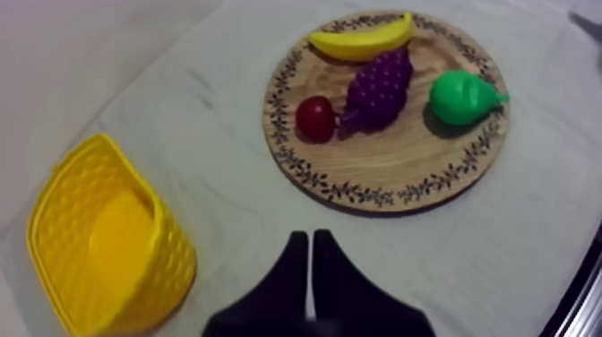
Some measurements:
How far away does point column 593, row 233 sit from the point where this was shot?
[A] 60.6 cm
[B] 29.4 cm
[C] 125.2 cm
[B]
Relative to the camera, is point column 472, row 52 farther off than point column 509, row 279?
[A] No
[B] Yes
[B]
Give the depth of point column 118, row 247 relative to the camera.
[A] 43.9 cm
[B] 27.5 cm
[A]
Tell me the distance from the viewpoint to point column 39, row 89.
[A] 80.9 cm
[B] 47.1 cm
[B]
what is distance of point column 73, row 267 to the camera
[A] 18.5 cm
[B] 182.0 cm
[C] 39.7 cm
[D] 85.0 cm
[C]
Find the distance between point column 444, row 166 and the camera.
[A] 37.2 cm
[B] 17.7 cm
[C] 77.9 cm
[A]
